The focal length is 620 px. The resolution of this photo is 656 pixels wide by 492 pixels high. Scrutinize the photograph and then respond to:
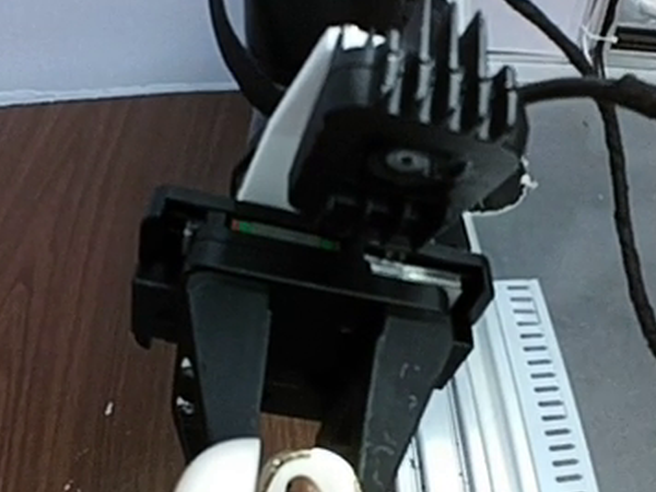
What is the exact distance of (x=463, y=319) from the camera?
0.588ft

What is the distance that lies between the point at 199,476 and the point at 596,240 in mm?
462

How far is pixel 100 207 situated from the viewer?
1.700 feet

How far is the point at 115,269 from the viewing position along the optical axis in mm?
471

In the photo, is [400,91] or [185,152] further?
[185,152]

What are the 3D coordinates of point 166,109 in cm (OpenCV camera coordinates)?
(-16.6, -13.9, 61.3)

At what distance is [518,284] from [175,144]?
0.338m

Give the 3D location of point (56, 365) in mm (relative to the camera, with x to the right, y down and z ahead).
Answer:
(-194, 87, 411)

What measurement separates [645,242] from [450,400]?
0.238 meters

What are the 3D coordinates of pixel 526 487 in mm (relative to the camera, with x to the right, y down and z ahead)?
(122, 150, 351)

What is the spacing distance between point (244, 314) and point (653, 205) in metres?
0.496

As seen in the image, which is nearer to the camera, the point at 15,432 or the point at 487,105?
the point at 487,105

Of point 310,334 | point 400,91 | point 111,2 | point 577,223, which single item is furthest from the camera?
point 111,2

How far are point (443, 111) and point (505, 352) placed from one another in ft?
1.166

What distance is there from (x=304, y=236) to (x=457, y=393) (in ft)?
0.895

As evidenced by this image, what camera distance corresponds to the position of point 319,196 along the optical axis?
0.124 m

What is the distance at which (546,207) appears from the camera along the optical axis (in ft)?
1.696

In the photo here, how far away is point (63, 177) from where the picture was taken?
54.5 cm

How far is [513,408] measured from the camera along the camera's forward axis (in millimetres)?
389

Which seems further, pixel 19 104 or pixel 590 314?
pixel 19 104

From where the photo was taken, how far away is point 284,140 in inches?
5.96

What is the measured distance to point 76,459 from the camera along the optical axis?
364 millimetres

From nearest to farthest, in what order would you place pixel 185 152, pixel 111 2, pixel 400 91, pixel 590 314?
pixel 400 91
pixel 590 314
pixel 185 152
pixel 111 2
